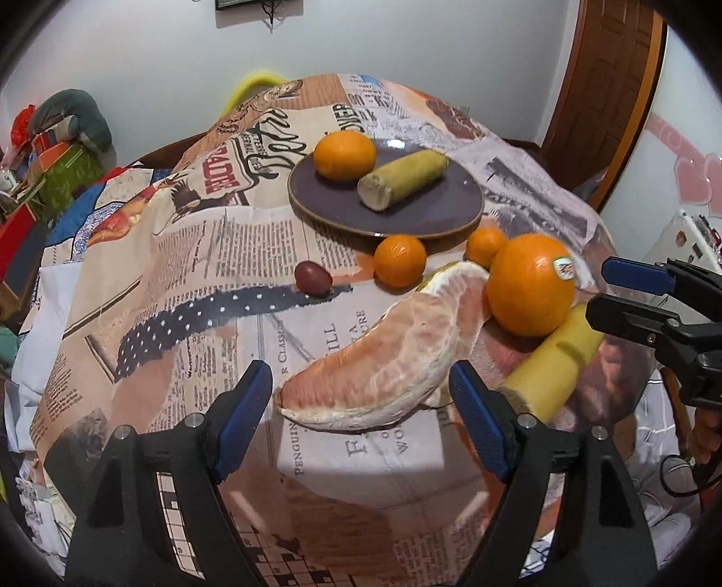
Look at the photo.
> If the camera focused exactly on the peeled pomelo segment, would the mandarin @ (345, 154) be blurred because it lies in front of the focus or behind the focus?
behind the focus
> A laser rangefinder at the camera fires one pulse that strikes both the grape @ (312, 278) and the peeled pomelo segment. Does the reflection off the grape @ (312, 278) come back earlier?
no
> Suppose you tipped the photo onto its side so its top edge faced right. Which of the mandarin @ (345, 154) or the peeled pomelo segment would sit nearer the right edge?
the mandarin
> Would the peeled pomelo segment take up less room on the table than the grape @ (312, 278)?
no
